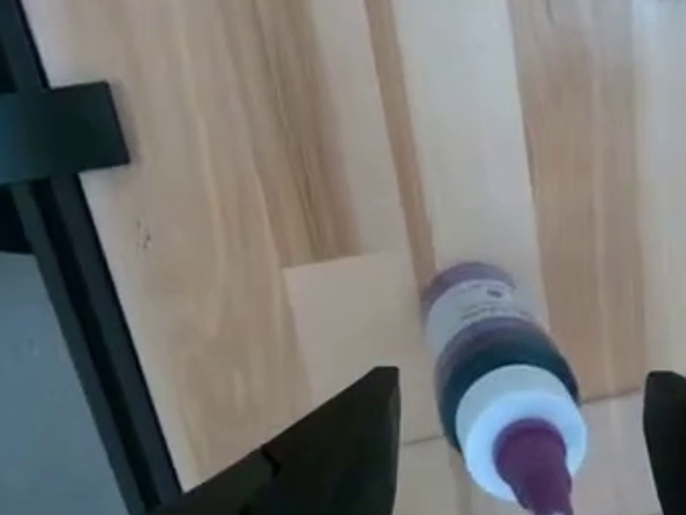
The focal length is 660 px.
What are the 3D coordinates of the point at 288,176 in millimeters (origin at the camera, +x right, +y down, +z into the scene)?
(-17, -26, 223)

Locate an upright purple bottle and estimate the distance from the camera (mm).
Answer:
(499, 404), 137 mm

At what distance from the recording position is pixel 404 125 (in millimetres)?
216

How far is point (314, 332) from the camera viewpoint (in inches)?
9.29

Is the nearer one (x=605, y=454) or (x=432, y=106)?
(x=432, y=106)

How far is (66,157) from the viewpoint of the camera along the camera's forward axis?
8.56 inches

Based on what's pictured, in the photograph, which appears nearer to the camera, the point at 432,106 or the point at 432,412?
the point at 432,106

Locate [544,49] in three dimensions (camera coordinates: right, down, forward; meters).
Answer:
(0.065, -0.067, 0.207)

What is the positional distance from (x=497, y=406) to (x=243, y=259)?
0.119 meters

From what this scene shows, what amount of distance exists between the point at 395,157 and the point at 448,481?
12.3 cm

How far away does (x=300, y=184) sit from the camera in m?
0.223

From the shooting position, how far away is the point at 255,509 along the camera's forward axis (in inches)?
2.45

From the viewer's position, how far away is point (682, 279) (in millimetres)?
222

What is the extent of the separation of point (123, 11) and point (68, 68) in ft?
0.080

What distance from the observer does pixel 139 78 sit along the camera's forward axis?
21.9cm

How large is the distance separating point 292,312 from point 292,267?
0.053ft

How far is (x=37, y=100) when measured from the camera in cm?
21.4
